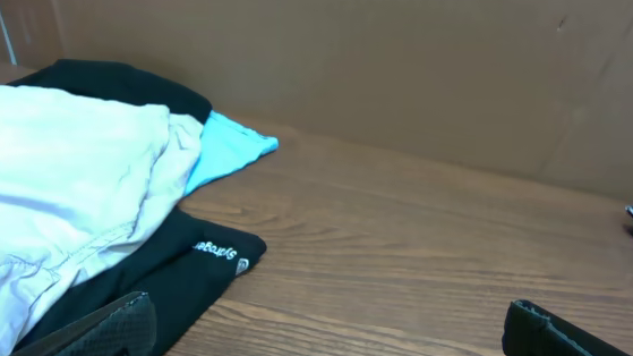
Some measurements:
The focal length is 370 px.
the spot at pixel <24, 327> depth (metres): 0.22
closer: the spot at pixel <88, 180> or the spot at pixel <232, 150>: spot at pixel <88, 180>
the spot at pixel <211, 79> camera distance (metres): 0.59
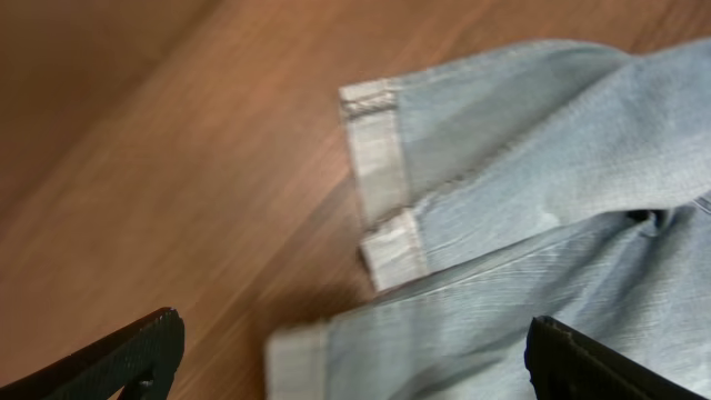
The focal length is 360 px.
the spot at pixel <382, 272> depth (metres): 0.25
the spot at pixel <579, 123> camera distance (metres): 0.26
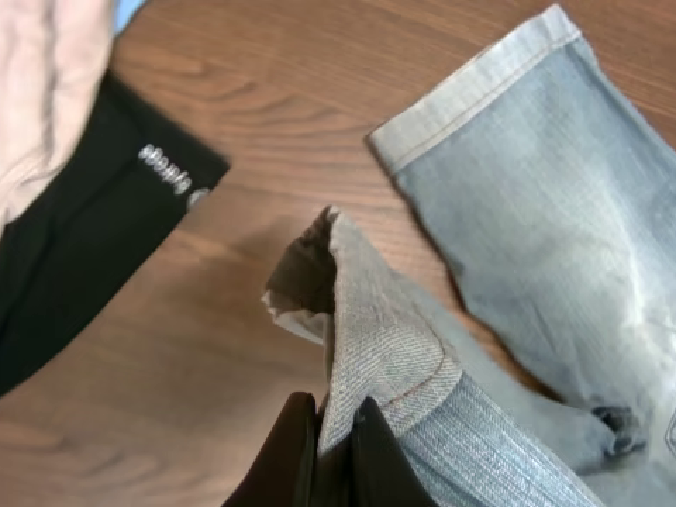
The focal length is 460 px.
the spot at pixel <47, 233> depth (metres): 0.30
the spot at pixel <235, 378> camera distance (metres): 0.33
